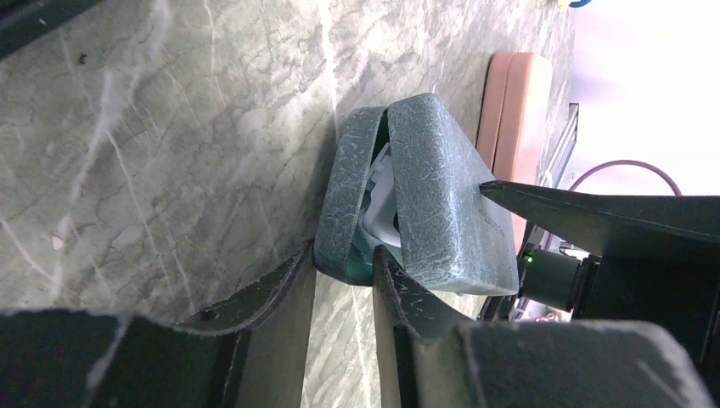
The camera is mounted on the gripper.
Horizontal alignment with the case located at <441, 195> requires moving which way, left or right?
Right.

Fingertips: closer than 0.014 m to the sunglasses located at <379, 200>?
No.

